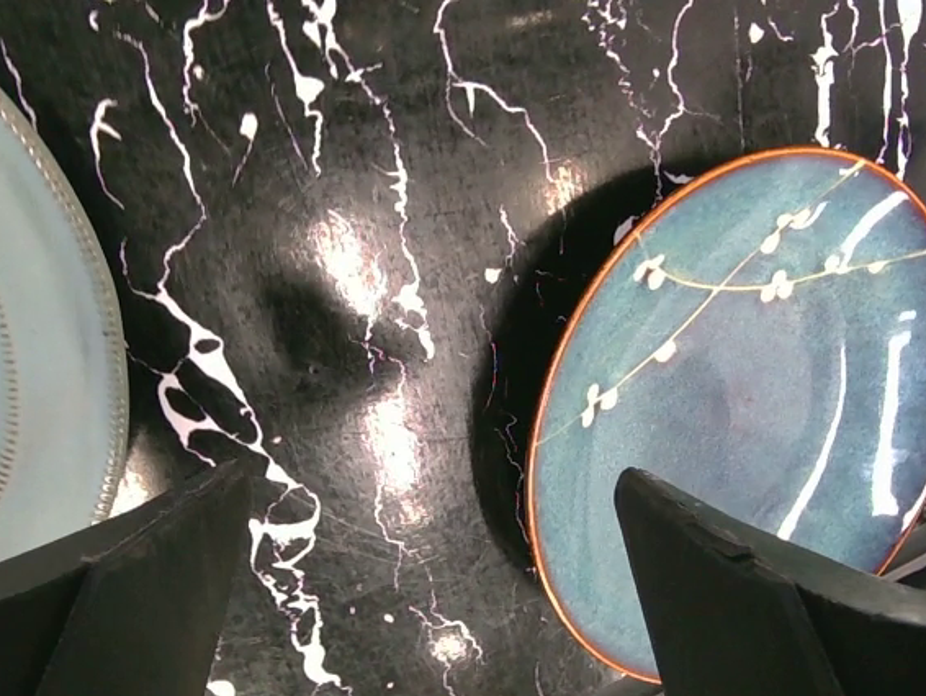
<question>Tell me whether the pale plate at (20, 336) is left or right of the end effector.</question>
<answer>left</answer>
<question>The dark teal plate at (758, 352) — how far ahead of the fingertips along the approach axis?</question>
<answer>around 10.6 cm</answer>
<question>How far must I translate sideways so my jaws align with the dark teal plate at (758, 352)?</question>
<answer>right 13.4 cm</answer>
<question>Distance from the jaw tips to the pale plate at (20, 336) along the approach axis?</question>
<answer>around 4.3 cm</answer>
